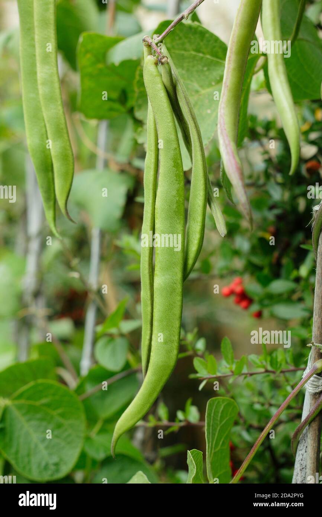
The depth offset of the small green leaf @ (219, 437) relative to the green bean pod @ (164, 254) is 6cm.
The picture puts the large green leaf @ (195, 71) at a depth of 43cm.
Of pixel (285, 241) and pixel (176, 234), the one sitting further away is pixel (285, 241).
The scene depth at the cluster of bean pods @ (167, 222) is 35cm.
Between pixel (194, 213) and pixel (205, 41), the one that lies farther from the camera is pixel (205, 41).
